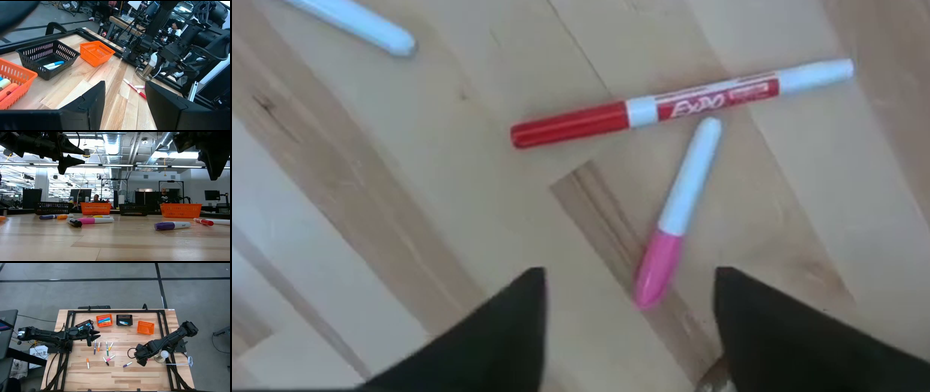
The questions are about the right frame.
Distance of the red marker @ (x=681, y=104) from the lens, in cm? 19.1 cm
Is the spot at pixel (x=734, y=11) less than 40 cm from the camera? Yep
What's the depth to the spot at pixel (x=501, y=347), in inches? 2.7 in
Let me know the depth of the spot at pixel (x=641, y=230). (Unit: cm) 21.5 cm
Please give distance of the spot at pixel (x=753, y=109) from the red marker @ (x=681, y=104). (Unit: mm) 32 mm
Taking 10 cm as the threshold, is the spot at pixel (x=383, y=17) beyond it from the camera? Yep
